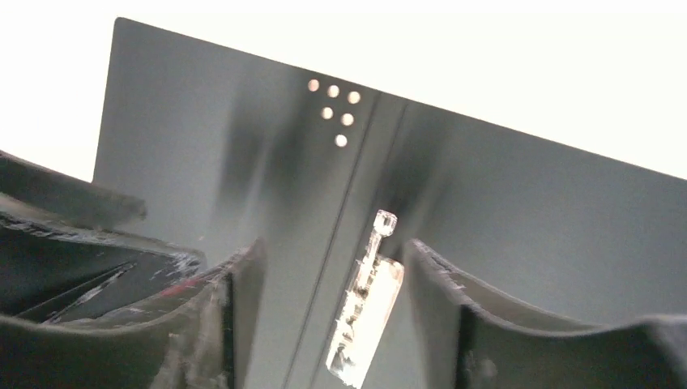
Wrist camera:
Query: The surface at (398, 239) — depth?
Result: The camera is 238 millimeters from the surface at (398, 239).
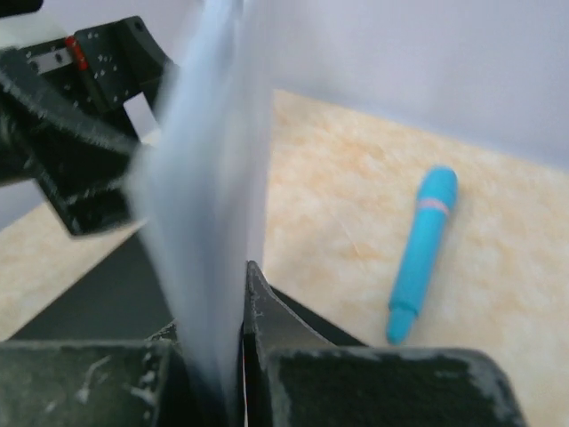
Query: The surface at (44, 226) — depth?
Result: The camera is 664 millimeters from the surface at (44, 226).
